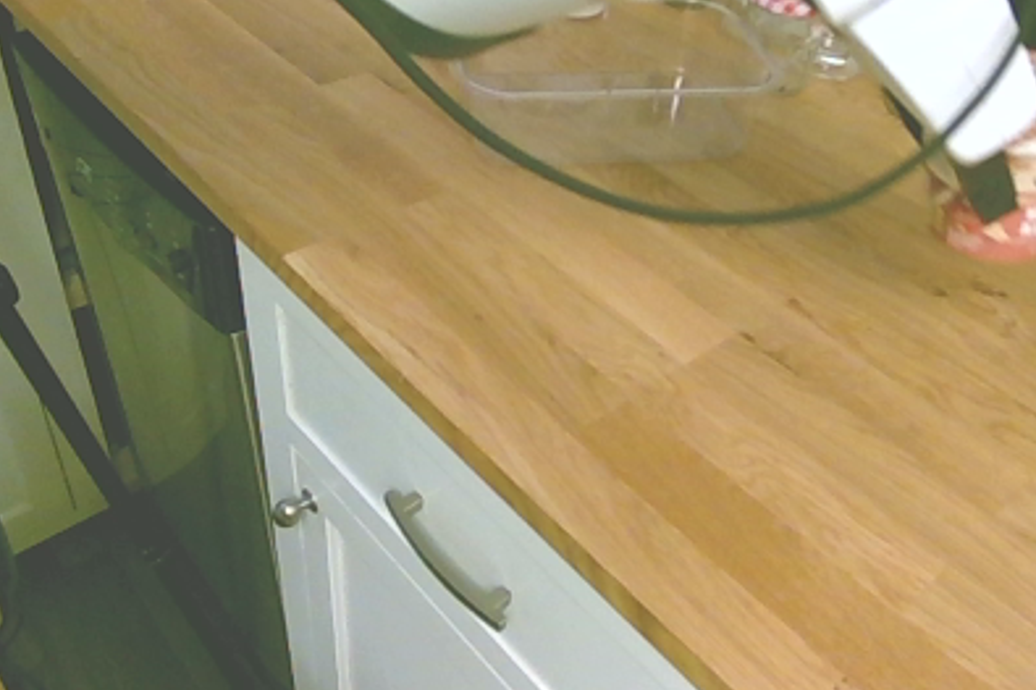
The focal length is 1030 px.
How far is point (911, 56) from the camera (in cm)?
36.2
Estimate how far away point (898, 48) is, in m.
0.36
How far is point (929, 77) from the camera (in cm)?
36.6
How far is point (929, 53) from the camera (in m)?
0.36
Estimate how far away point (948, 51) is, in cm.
36.2
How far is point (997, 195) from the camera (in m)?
0.48
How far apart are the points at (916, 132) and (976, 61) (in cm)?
16.9
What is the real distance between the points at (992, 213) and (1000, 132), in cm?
12.1
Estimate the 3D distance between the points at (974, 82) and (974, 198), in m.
0.12
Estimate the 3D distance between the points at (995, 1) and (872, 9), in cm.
4.1
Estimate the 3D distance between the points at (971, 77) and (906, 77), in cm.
2.4
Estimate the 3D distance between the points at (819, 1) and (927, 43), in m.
0.04
